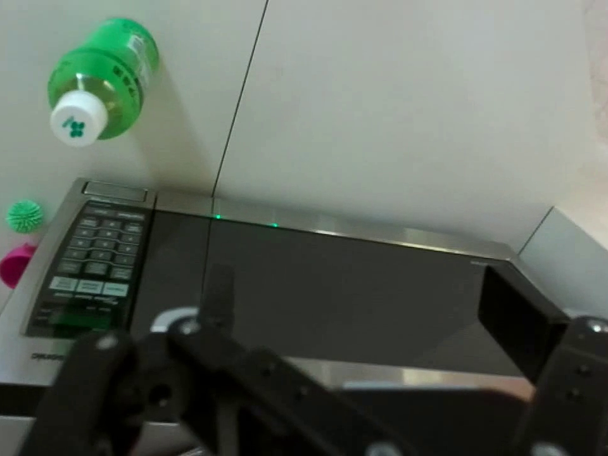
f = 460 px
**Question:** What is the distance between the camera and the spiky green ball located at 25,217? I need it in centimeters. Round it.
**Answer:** around 51 cm

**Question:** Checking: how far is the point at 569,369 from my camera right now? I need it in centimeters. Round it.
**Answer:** around 10 cm

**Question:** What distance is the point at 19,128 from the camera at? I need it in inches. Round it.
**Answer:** around 19 in

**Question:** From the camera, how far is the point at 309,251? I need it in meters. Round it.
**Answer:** around 0.51 m

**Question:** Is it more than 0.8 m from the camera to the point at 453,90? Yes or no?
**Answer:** no

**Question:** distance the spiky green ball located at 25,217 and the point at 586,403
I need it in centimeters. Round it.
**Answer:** around 56 cm

